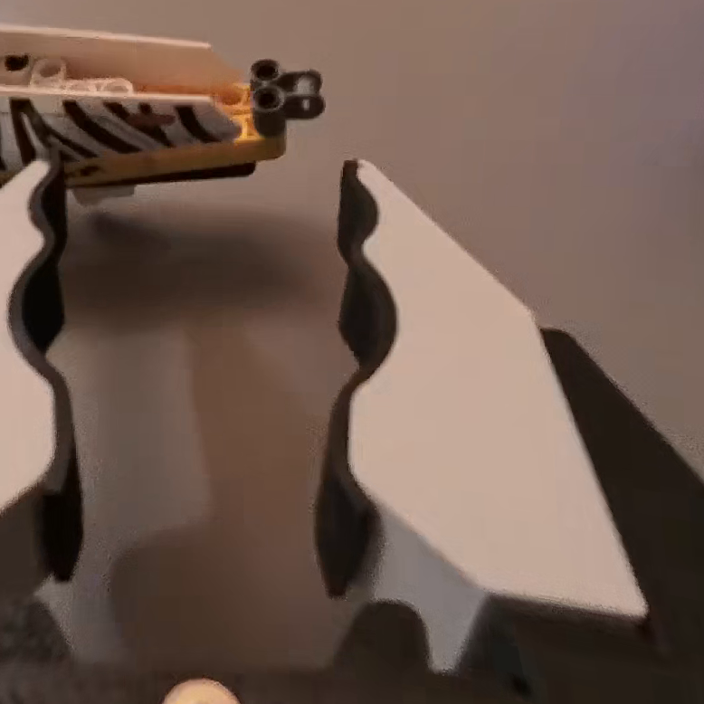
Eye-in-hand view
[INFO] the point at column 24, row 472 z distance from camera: 7.0 centimeters.
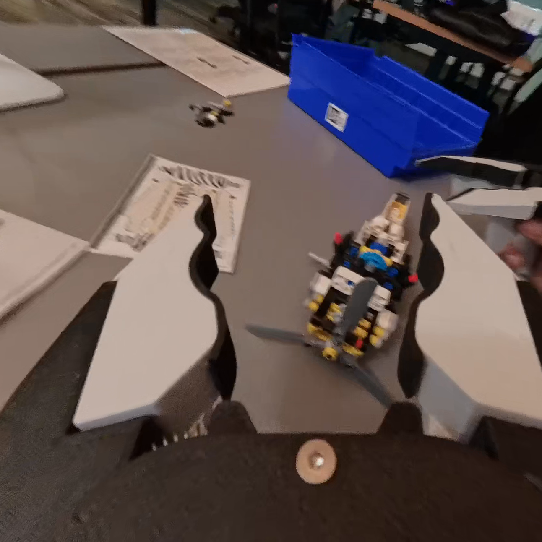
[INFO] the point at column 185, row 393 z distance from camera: 7.0 centimeters.
